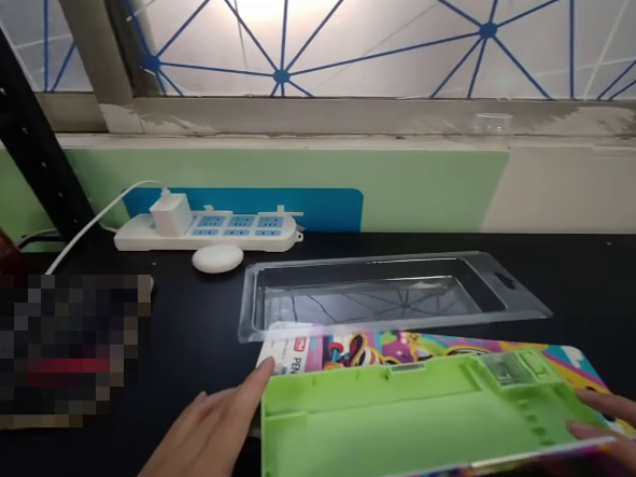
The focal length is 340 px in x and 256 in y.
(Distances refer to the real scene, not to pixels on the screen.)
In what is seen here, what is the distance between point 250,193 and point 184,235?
116 mm

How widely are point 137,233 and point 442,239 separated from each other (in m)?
0.442

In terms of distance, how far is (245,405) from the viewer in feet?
0.790

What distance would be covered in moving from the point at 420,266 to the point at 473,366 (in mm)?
142

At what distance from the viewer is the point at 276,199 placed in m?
0.493

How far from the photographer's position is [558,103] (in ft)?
1.441

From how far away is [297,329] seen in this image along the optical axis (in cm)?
36.4

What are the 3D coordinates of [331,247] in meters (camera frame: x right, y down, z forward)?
(0.019, 0.015, 0.494)

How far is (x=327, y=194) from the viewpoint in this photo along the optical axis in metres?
0.485

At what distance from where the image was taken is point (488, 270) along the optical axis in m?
0.396

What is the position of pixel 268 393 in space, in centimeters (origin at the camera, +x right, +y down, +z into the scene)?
(-3.7, 15.0, 29.5)

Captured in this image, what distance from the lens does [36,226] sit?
0.538 metres

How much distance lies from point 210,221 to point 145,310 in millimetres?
162

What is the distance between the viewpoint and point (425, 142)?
0.442m

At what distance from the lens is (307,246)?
1.600ft

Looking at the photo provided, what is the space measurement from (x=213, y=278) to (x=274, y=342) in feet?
0.456

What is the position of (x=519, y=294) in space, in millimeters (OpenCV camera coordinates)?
(206, 72, 372)

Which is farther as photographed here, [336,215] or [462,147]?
[336,215]

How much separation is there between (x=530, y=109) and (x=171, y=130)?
515mm
